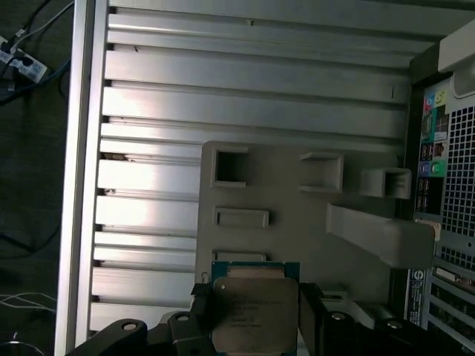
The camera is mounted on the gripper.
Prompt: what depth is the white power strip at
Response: It's roughly 107.2 centimeters from the lens.

